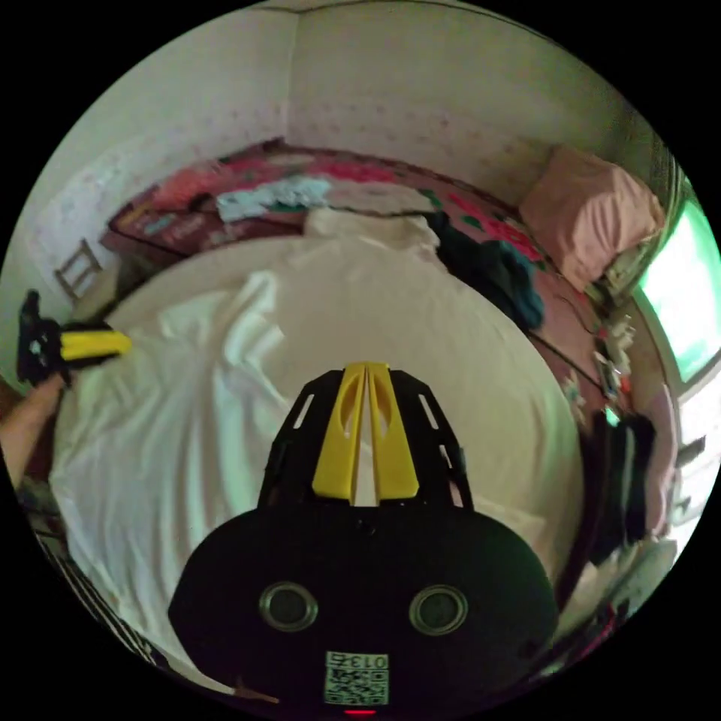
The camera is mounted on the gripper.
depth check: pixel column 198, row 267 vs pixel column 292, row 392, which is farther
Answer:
I think pixel column 198, row 267.
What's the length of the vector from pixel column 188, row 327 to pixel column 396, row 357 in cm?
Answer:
Best guess: 32.6 centimeters.
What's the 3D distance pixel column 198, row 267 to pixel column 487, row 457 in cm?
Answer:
Around 60.7 centimeters, point to point.
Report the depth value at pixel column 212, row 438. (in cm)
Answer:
Pixel column 212, row 438 sits about 20.4 centimeters away.
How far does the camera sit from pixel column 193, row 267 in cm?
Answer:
It's 32.6 centimeters away.
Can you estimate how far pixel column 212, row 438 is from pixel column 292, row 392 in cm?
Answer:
It's about 11.6 centimeters.
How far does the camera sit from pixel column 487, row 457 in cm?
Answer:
Around 24.0 centimeters.
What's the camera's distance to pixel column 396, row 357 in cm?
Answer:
Somewhere near 28.8 centimeters.
